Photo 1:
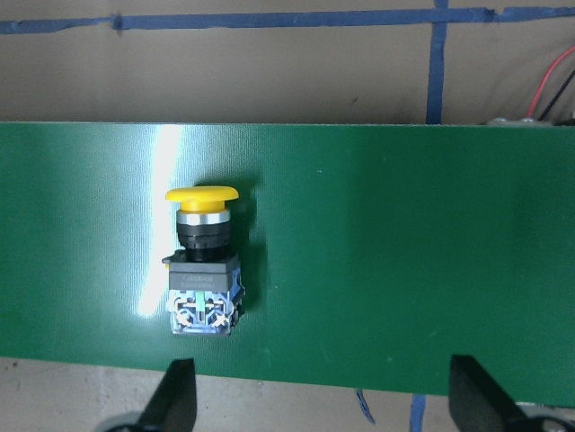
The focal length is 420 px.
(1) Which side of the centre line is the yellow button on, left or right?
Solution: left
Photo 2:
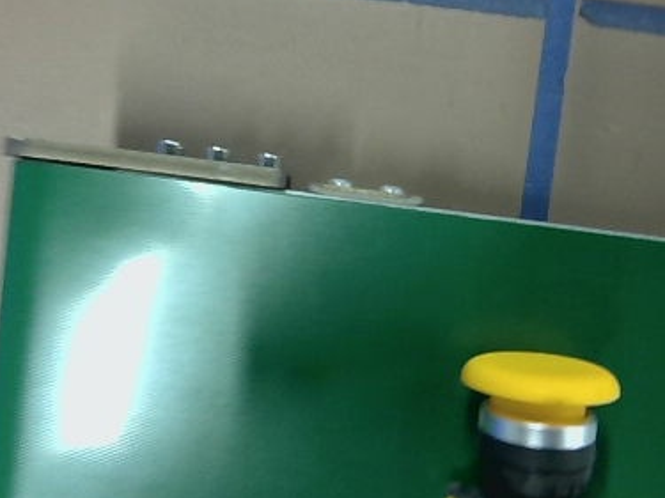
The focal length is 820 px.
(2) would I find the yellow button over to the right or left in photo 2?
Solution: right
